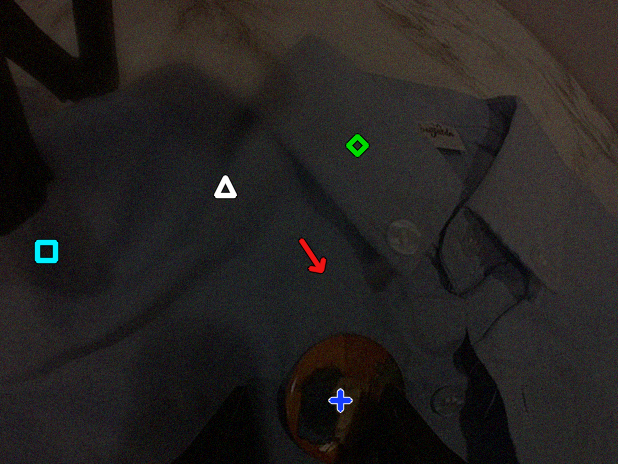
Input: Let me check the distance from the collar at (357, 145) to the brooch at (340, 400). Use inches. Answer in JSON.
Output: {"estimate_in": 3.3}
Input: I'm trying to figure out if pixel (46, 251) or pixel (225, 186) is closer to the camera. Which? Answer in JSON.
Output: {"estimate": "pixel (46, 251)"}
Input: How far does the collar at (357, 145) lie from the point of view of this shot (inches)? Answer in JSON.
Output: {"estimate_in": 4.3}
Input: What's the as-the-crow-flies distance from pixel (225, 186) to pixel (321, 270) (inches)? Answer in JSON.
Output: {"estimate_in": 1.6}
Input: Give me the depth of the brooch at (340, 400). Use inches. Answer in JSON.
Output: {"estimate_in": 3.5}
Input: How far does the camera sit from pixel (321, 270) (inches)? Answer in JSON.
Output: {"estimate_in": 4.2}
